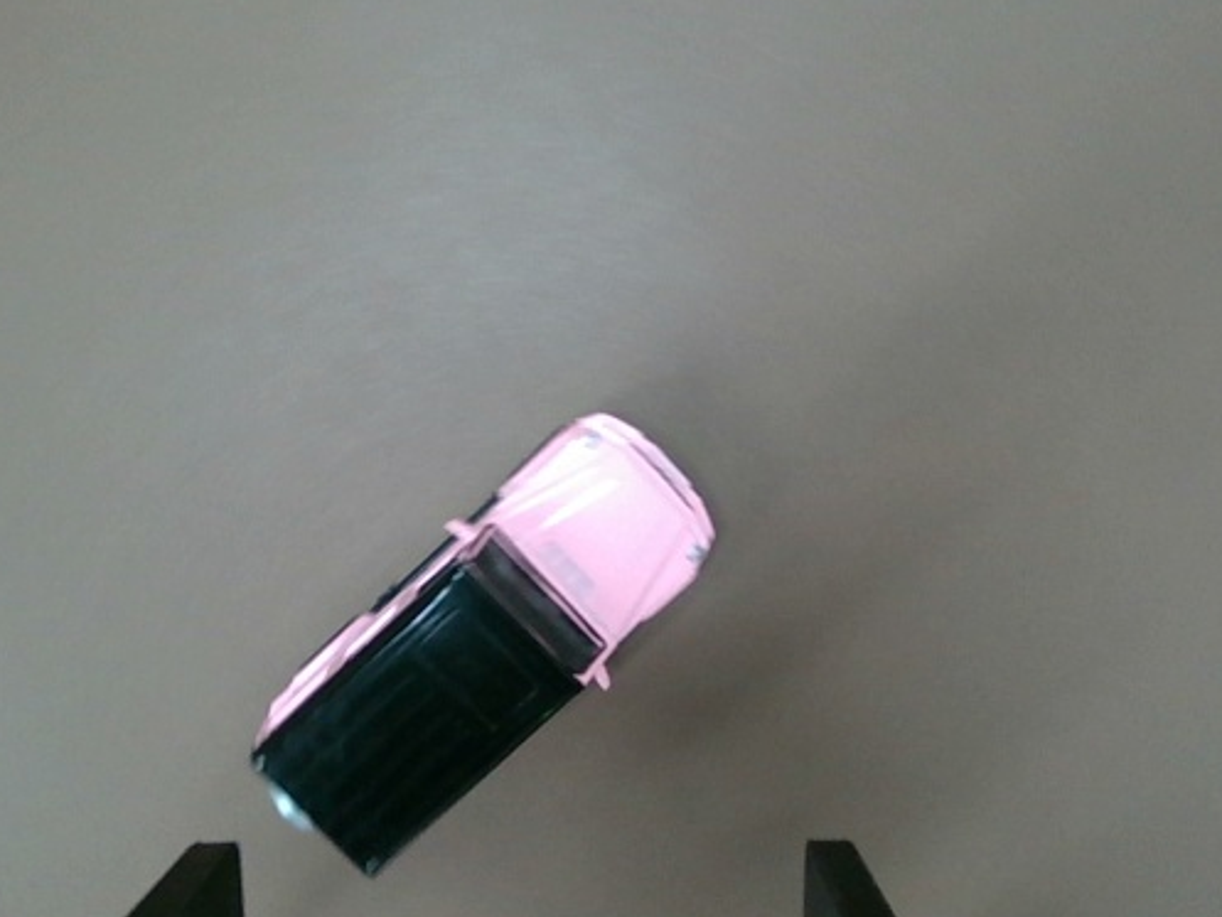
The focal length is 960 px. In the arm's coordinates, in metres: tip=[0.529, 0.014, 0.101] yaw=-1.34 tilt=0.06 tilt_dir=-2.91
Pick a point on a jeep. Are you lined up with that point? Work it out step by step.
Jeep: at (492, 647)
Going straight down, the gripper lands at: (542, 722)
Gap right in the image: about -0.011 m
Gap up in the image: about 0.018 m
Image right, in the arm's axes = (cos(yaw), sin(yaw)) = (cos(-1.34), sin(-1.34)) = (0.229, -0.973)
Image up, in the arm's axes = (-sin(yaw), cos(yaw)) = (0.973, 0.229)
Move = gap right * image right + gap up * image up = -0.011 * (0.229, -0.973) + 0.018 * (0.973, 0.229) = (0.015, 0.015) m
Target = tip + move = (0.529, 0.014) + (0.015, 0.015) = (0.544, 0.029) m
Distance to move = sqrt(0.015^2 + 0.015^2) = 0.021 m
Lined up (within 0.02 m)? 0.021 >= 0.02, so no
